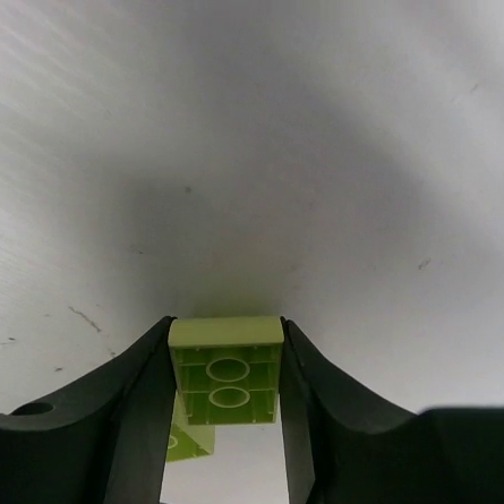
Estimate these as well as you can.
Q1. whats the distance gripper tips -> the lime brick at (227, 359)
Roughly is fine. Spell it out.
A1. Two centimetres.

